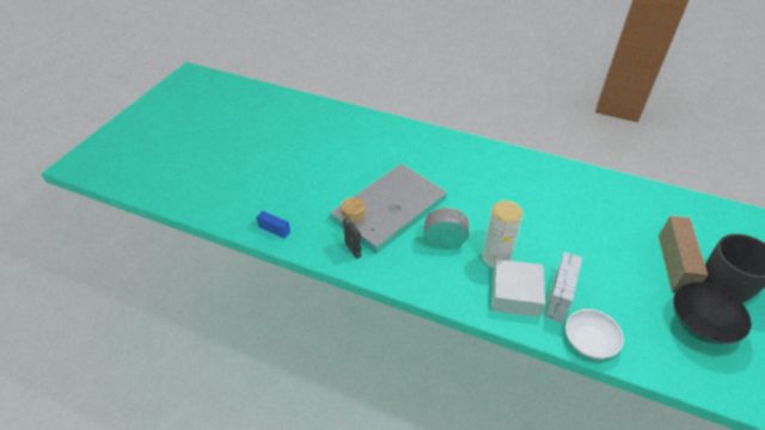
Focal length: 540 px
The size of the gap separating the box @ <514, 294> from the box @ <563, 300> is 0.3 inches.
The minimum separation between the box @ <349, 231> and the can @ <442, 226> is 4.7 inches.
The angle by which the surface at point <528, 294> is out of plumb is 89°.
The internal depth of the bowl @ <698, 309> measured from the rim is 1.9 inches.
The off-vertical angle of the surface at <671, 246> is 1°.
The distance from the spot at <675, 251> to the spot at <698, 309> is 4.3 inches.
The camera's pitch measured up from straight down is 44°.
